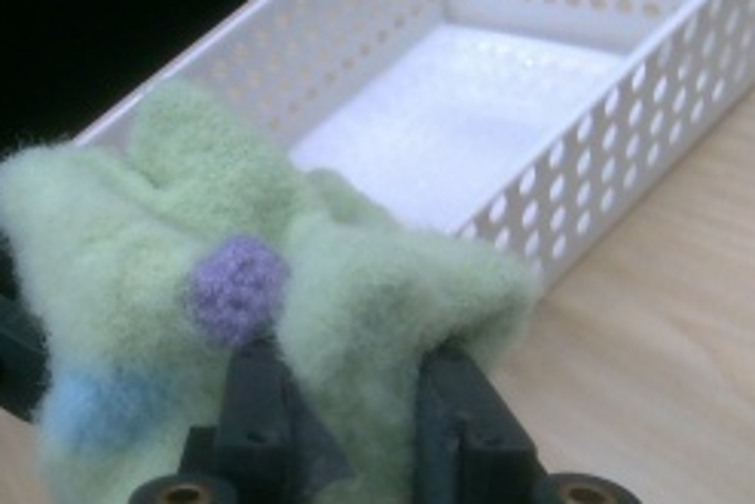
Which side should I shove the purple pom-pom from, right or left, so it slides out of the frame across the closer side edge?
right
Where should a robot be, right or left of the white perforated plastic basket located at (502, 102), to pull it away from the side edge of the picture it's nearest?
left
